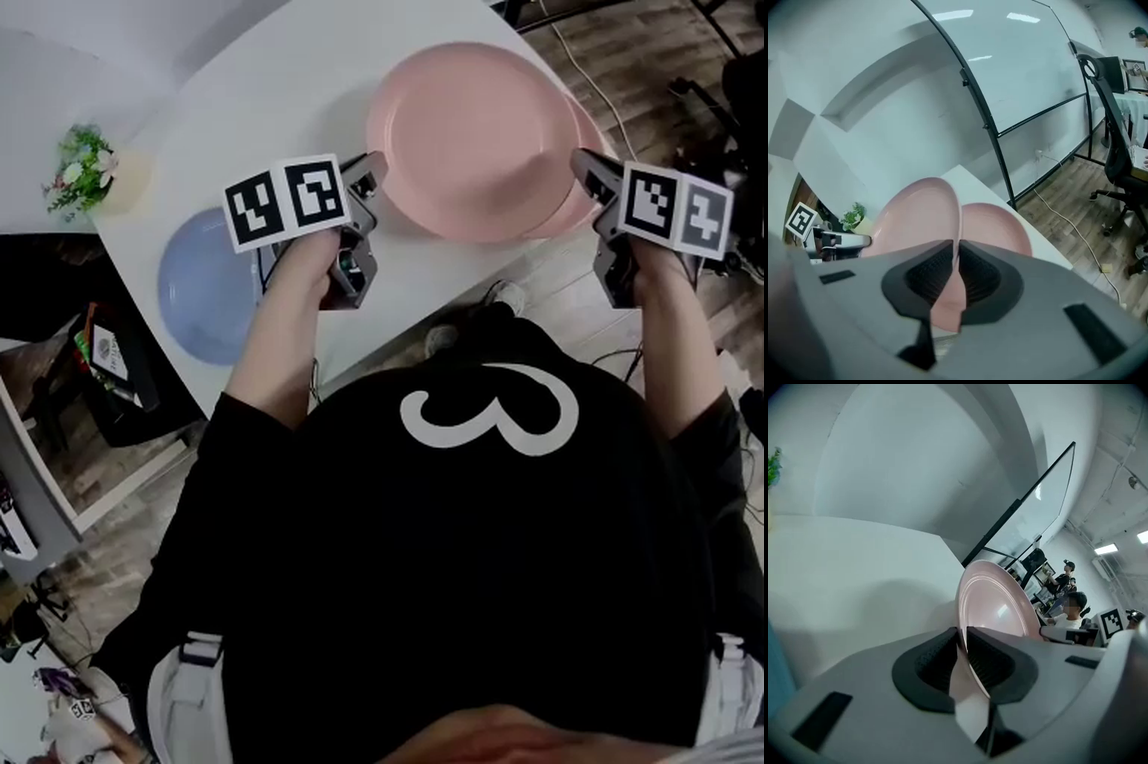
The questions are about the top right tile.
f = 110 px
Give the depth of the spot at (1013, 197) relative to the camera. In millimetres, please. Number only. 671
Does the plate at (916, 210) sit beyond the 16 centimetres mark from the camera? Yes.
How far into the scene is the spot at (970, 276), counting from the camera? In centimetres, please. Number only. 8.8
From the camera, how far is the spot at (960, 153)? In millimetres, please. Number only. 778
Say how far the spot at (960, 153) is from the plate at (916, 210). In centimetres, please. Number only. 64.8
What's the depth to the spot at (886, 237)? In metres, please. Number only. 0.206
